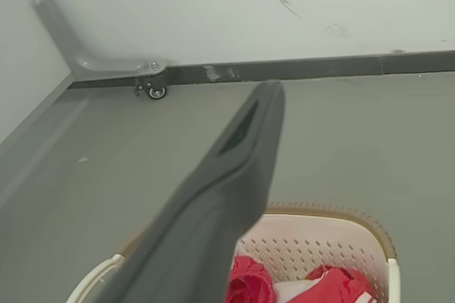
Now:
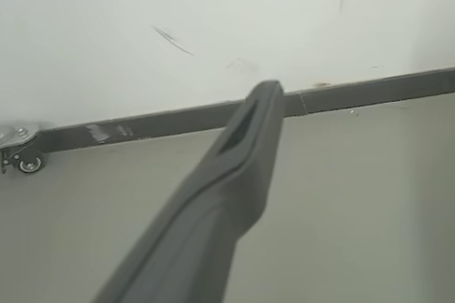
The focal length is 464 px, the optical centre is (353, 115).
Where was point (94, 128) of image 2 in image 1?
[209, 69]
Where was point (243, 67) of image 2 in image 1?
[338, 31]
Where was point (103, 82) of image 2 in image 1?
[223, 32]
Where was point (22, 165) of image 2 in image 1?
[151, 92]
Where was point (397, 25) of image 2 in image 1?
out of view
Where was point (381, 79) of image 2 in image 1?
[450, 52]
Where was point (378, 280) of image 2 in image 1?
[437, 201]
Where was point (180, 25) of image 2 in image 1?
out of view
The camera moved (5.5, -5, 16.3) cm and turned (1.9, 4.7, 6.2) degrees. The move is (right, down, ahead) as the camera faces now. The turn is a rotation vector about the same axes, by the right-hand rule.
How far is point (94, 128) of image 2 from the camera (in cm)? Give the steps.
Match in image 1: (209, 69)
Lens distortion: small
Without the rotation = (209, 69) rotated by (-1.9, -4.7, -6.2) degrees = (163, 102)
Disparity in x = 163 - 94 = 69 px
Pixels from centre = 163 - 353 = -190 px
Depth = (focal length * move right - pixels from centre * move ahead) / disparity = (464 * 5.5 - (-190) * 16.3) / 69 = (2552 - (-3097)) / 69 = 5649 / 69 = 81.9 cm
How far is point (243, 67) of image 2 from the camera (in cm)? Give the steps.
Match in image 1: (338, 31)
Lens distortion: small
Without the rotation = (338, 31) rotated by (-1.9, -4.7, -6.2) degrees = (292, 50)
Disparity in x = 292 - 243 = 49 px
Pixels from centre = 292 - 353 = -61 px
Depth = (focal length * move right - pixels from centre * move ahead) / disparity = (464 * 5.5 - (-61) * 16.3) / 49 = (2552 - (-994.3)) / 49 = 3546.3 / 49 = 72.4 cm
